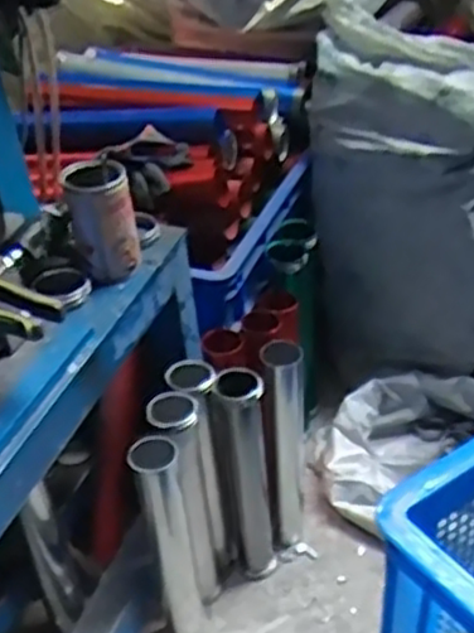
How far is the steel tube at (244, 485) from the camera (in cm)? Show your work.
Opposite edges: (236, 367), (252, 578)
Real size ≈ 28.7 cm
Size in the image = sqrt((252 - 236)^2 + (578 - 367)^2) = 212 px
Focal length ≈ 810 px
Distance from the camera = focal length * real size / size in the image = 810 * 28.7 / 212 = 109.7 cm
